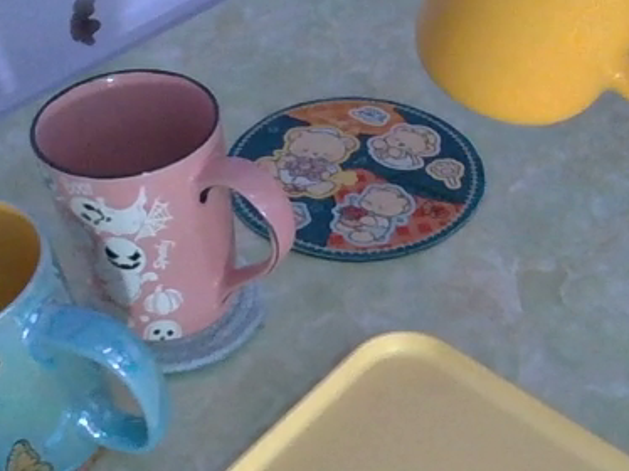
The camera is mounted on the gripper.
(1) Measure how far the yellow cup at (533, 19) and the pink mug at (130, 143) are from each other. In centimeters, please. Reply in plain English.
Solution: The direct distance between the yellow cup at (533, 19) and the pink mug at (130, 143) works out to 20.8 centimeters.
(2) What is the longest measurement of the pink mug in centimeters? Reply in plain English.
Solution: Measured end to end, the pink mug is approximately 12.8 centimeters.
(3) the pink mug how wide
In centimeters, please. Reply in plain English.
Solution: The pink mug is approximately 7.8 centimeters in width.
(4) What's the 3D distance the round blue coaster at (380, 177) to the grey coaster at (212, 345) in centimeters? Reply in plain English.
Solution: The direct distance between the round blue coaster at (380, 177) and the grey coaster at (212, 345) works out to 18.3 centimeters.
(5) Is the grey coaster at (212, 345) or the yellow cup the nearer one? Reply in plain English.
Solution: When the grey coaster at (212, 345) and the yellow cup are compared by distance to the camera, the closer is the yellow cup.
